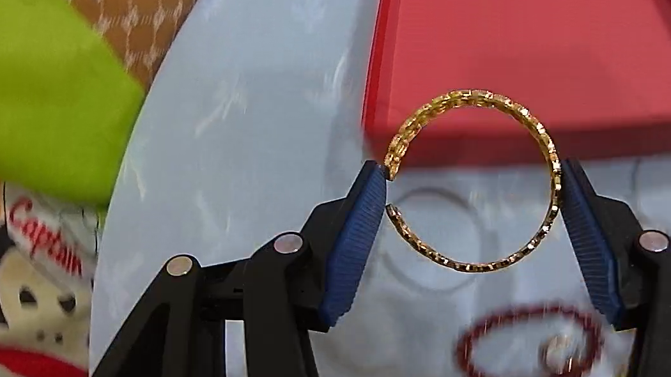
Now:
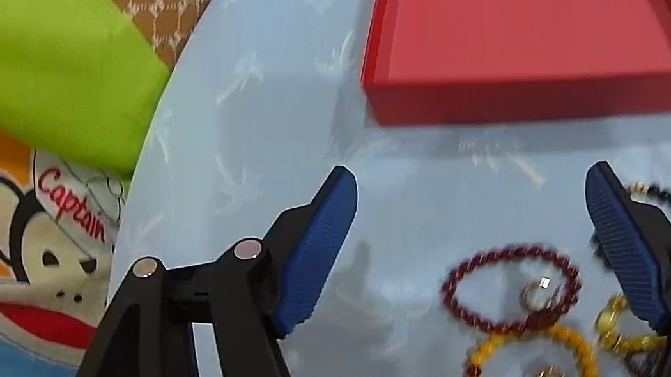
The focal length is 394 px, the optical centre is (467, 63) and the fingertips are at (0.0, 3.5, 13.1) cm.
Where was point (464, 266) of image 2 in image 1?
[479, 328]
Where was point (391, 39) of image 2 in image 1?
[391, 64]
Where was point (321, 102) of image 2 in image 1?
[312, 136]
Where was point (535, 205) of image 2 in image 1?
[553, 259]
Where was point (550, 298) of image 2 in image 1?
[571, 356]
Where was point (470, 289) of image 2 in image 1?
[487, 352]
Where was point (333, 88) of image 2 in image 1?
[326, 120]
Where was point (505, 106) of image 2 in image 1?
[518, 145]
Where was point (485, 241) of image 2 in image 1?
[501, 300]
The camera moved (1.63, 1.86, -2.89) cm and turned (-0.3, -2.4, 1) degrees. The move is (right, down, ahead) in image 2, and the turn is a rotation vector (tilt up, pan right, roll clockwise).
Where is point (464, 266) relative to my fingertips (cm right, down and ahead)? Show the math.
In image 1: (479, 328)
Lens distortion: too large to triangulate
Estimated depth ≈ 18.6 cm
Right of the camera ≈ -0.2 cm
Down from the camera ≈ 10.6 cm
From the fingertips = (right, down, depth) - fingertips = (-0.2, 10.6, 18.6) - (0.0, 3.5, 13.1) = (-0.2, 7.1, 5.5) cm
Would the fingertips close on that exact spot? no
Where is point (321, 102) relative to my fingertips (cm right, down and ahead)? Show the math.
In image 1: (312, 136)
Lens distortion: too large to triangulate
Estimated depth ≈ 25.7 cm
Right of the camera ≈ -10.1 cm
Down from the camera ≈ 2.7 cm
From the fingertips = (right, down, depth) - fingertips = (-10.1, 2.7, 25.7) - (0.0, 3.5, 13.1) = (-10.1, -0.8, 12.6) cm
Would the fingertips close on that exact spot? no
